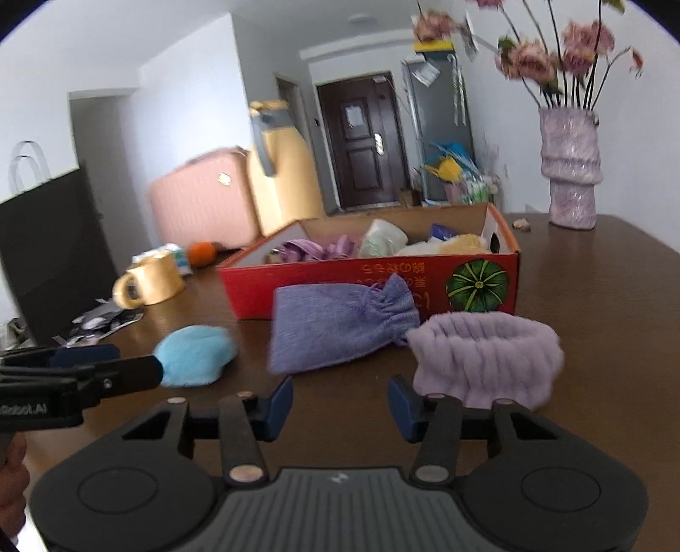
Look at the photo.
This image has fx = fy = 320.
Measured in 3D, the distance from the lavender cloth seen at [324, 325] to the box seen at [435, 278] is 10.9 cm.
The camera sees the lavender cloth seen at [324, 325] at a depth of 26.6 cm.
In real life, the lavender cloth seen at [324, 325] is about 13.1 cm long.
